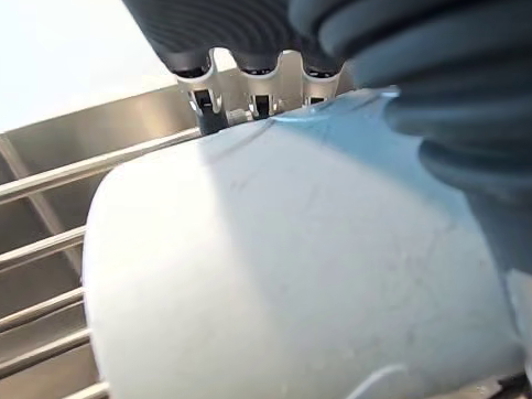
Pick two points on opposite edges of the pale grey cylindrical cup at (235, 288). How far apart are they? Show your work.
Physical span ≈ 7.6 cm
Edge pixels: (89, 331), (473, 220)
Apparent span = √((473 − 89)² + (331 − 220)²) = 400 px
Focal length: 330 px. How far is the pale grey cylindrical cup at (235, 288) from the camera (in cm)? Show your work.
Distance from the camera = focal length × physical span / apparent span = 330 × 7.6 / 400 = 6.3 cm
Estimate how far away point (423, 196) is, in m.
0.070
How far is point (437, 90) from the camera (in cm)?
6.1
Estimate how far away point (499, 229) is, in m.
0.066
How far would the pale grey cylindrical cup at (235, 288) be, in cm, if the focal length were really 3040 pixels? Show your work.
Distance from the camera = focal length × physical span / apparent span = 3040 × 7.6 / 400 = 57.8 cm
